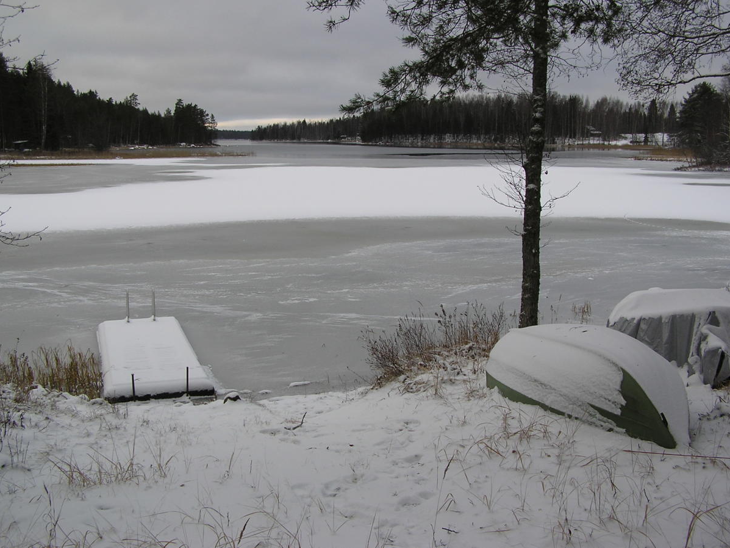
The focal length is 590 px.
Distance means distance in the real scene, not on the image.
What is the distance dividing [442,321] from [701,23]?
4735 millimetres

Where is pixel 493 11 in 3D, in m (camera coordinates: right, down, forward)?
(1.27, -2.60, 5.87)

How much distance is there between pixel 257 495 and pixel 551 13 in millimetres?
5638

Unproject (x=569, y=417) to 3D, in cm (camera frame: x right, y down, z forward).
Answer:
(144, 100, 416)

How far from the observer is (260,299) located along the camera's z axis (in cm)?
1015

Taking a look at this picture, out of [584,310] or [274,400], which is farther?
[584,310]

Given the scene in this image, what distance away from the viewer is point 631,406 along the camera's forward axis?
12.7 ft

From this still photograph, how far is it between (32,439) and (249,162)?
49.3m

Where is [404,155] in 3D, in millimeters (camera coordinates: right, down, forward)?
(4444, -13500, 67377)

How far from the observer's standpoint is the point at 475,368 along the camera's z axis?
20.4ft

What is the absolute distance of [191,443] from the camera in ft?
14.6

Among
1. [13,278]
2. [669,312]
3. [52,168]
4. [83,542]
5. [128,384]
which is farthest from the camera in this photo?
[52,168]

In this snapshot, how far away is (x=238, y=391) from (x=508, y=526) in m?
4.29

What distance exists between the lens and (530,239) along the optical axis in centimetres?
654

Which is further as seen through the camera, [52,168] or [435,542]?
[52,168]

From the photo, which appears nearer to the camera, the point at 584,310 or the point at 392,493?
the point at 392,493

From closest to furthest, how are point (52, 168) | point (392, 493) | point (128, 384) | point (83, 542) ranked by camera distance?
point (83, 542) → point (392, 493) → point (128, 384) → point (52, 168)

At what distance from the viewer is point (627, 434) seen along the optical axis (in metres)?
3.89

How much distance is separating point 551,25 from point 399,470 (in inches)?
195

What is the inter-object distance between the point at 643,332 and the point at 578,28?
3.26 meters

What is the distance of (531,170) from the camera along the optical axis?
634 centimetres

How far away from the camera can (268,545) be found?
295 centimetres

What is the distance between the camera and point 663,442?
3.75 meters
